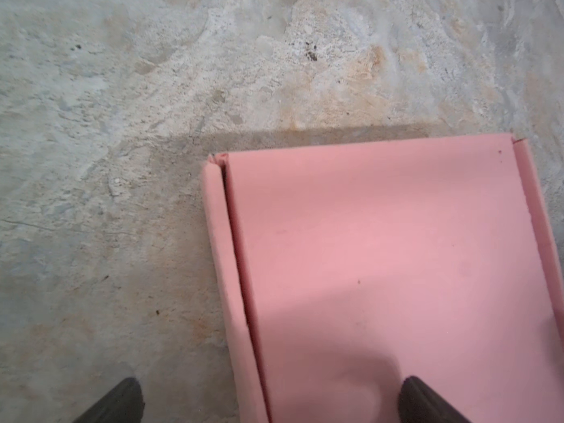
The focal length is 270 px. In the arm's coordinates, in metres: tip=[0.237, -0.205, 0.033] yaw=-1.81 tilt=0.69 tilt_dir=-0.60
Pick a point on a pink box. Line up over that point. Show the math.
Pink box: at (386, 256)
Going straight down, the gripper lands at: (266, 393)
Offset right in the picture ≈ 0.044 m
Offset up in the picture ≈ 0.044 m
Picture right, in the arm's axes = (cos(yaw), sin(yaw)) = (cos(-1.81), sin(-1.81)) = (-0.237, -0.972)
Picture up, in the arm's axes = (-sin(yaw), cos(yaw)) = (0.972, -0.237)
Move = offset right * picture right + offset up * picture up = 0.044 * (-0.237, -0.972) + 0.044 * (0.972, -0.237) = (0.032, -0.053) m
New position = tip + move = (0.237, -0.205) + (0.032, -0.053) = (0.269, -0.258) m
Length of the move = sqrt(0.032^2 + (-0.053)^2) = 0.062 m
Lined up to begin with (within 0.02 m)? 0.062 >= 0.02, so no
